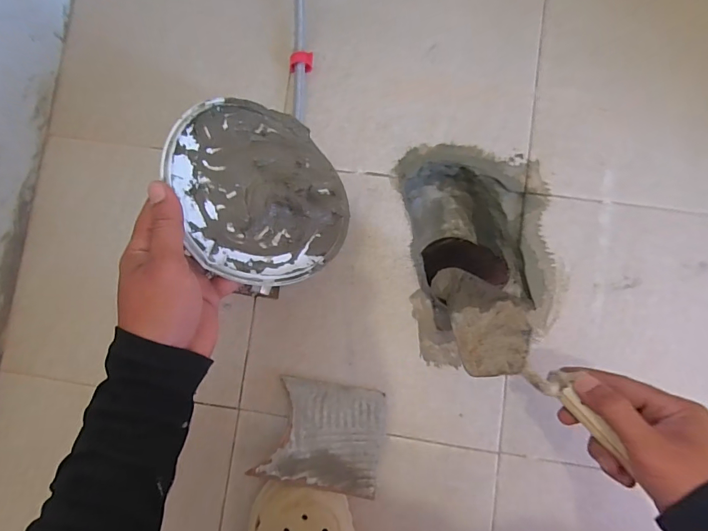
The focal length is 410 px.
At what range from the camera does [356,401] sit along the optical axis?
462mm

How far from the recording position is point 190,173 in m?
0.308

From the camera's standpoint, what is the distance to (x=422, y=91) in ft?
1.745

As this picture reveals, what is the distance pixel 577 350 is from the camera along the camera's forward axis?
494mm

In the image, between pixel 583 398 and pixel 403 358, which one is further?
pixel 403 358

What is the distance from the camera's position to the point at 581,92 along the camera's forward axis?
20.35 inches

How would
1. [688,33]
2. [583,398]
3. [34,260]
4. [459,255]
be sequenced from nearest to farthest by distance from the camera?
[583,398]
[34,260]
[688,33]
[459,255]

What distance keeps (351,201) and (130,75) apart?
0.314 meters

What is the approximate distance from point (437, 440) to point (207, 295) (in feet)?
1.047

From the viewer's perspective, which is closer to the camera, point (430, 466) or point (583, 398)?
point (583, 398)

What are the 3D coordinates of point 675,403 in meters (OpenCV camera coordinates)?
(0.243, 0.106, 0.343)

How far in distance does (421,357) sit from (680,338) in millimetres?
284

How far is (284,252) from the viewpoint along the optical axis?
0.344 meters

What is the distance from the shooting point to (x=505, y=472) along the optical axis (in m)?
0.475

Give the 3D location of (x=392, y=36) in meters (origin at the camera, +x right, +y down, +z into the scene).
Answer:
(0.048, -0.298, 0.542)

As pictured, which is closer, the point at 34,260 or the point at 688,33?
the point at 34,260

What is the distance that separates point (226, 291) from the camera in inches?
12.47

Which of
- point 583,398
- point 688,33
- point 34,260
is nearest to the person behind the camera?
point 583,398

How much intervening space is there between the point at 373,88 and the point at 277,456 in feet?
1.484

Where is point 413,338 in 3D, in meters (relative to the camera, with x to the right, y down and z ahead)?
(0.066, 0.085, 0.484)

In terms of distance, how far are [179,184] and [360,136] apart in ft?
0.902

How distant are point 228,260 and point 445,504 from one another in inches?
14.58

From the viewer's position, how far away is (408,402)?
1.576 ft
